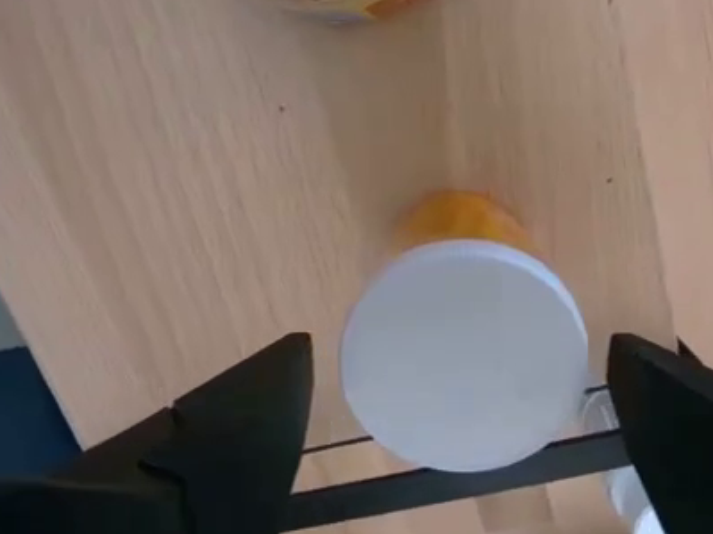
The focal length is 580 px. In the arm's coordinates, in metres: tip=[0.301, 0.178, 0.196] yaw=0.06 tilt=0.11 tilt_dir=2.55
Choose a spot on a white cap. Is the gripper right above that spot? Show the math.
White cap: pixel (465, 333)
Spot straight below the gripper: (468, 354)
Gap right in the image ≈ -0.001 m
Gap up in the image ≈ 0.008 m
Image right, in the arm's axes = (cos(yaw), sin(yaw)) = (cos(0.06), sin(0.06)) = (0.998, 0.060)
Image up, in the arm's axes = (-sin(yaw), cos(yaw)) = (-0.060, 0.998)
Move = gap right × image right + gap up × image up = -0.001 × (0.998, 0.060) + 0.008 × (-0.060, 0.998) = (-0.001, 0.008) m
Goal = tip + move = (0.301, 0.178) + (-0.001, 0.008) = (0.300, 0.186) m
Distance to move = √((-0.001)² + 0.008²) = 0.008 m
Lined up (within 0.02 m)? 0.008 < 0.02, so yes
